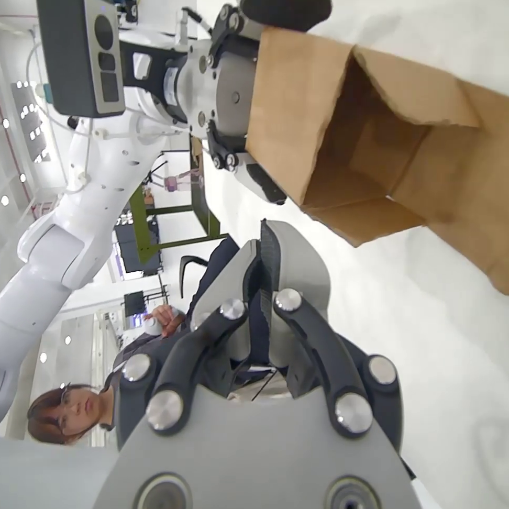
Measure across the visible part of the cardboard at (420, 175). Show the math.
Actual size: about 8.3 cm
Edges: (403, 229), (452, 76)
Size in the image = sqrt((452 - 403)^2 + (229 - 76)^2) = 161 px
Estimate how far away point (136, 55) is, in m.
0.201
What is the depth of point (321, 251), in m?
0.267
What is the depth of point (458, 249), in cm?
14.2
